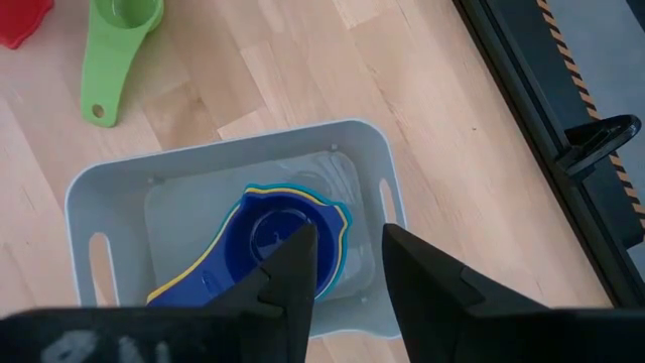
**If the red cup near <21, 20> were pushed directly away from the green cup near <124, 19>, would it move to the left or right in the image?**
left

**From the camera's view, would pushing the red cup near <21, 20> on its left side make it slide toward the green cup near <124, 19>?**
yes

